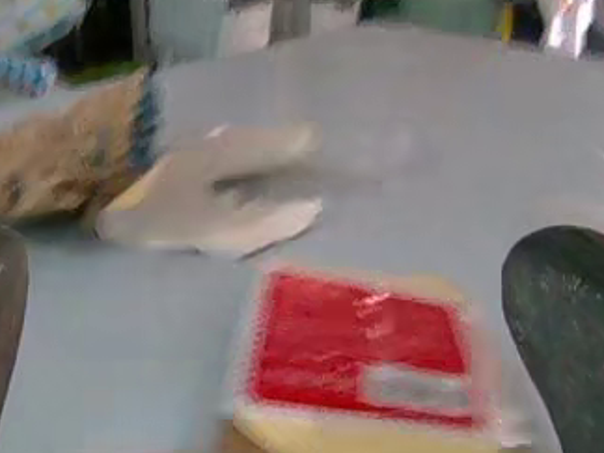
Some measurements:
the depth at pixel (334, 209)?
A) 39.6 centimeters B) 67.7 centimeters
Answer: A)
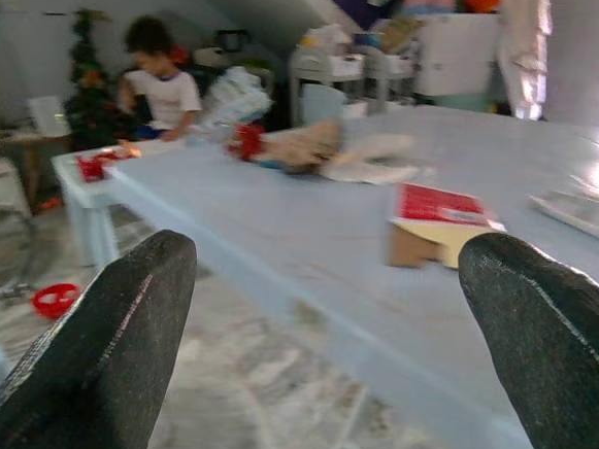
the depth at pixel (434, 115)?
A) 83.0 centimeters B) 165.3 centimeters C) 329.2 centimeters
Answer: A)
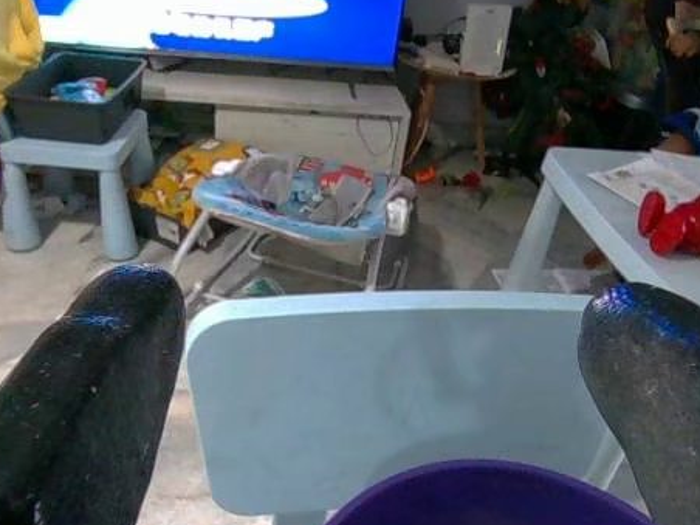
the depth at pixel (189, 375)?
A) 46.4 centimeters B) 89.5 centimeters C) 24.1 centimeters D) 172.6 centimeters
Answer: A)
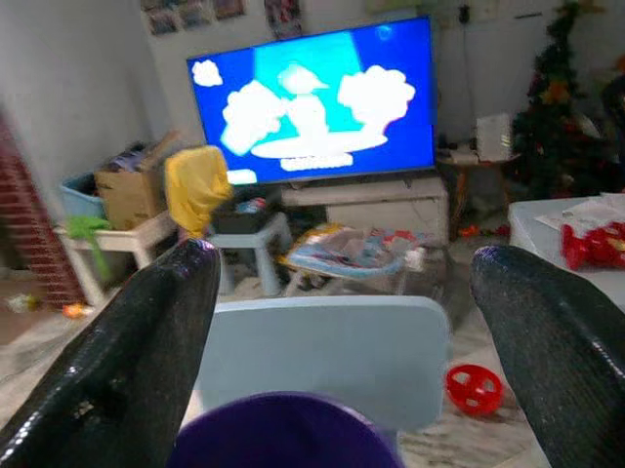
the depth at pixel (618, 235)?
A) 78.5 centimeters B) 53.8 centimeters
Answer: A)
